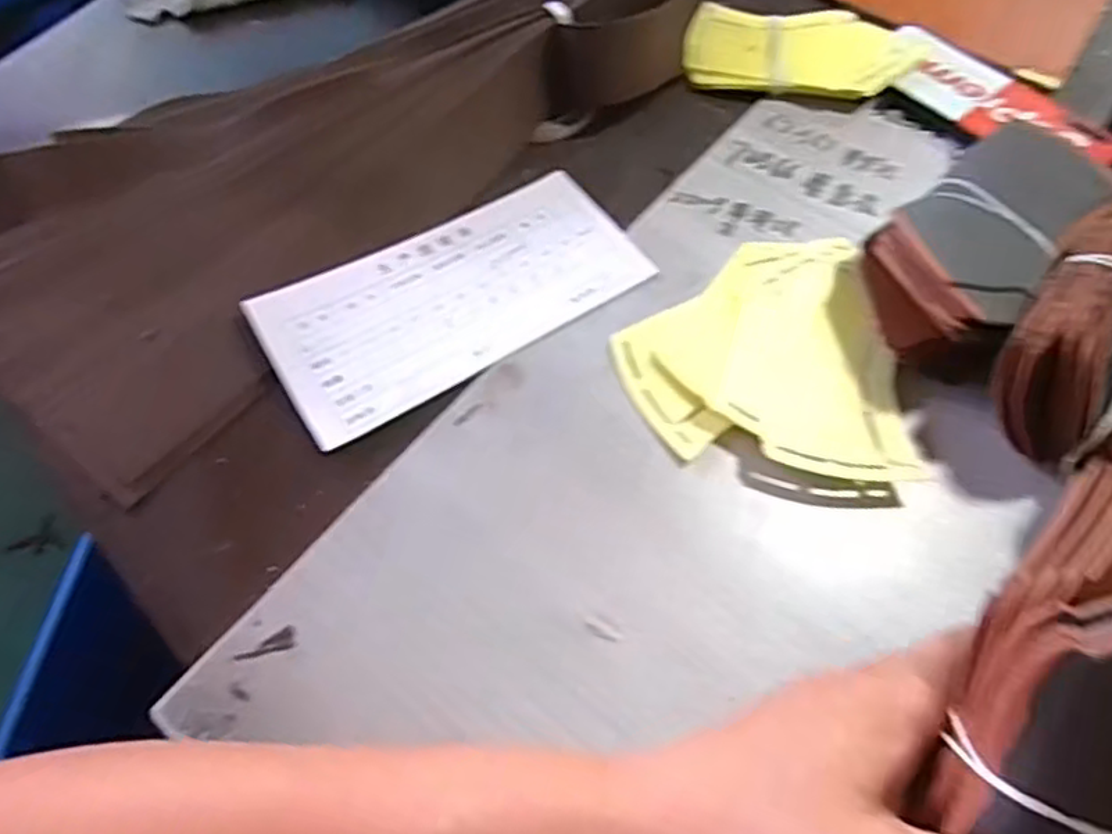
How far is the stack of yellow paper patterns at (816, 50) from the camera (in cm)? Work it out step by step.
Edge pixels: (683, 43), (918, 61)
Physical size ≈ 15.9 cm
Size in pixels = √((918 - 683)² + (61 - 43)²) = 236 px
Focal length ≈ 820 px
Distance from the camera = focal length · physical size / size in pixels = 820 · 15.9 / 236 = 55.2 cm
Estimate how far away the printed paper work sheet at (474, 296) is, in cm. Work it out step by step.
Edge pixels: (281, 386), (606, 212)
Physical size ≈ 20.0 cm
Size in pixels = √((606 - 281)² + (386 - 212)²) = 369 px
Distance from the camera = focal length · physical size / size in pixels = 820 · 20.0 / 369 = 44.4 cm
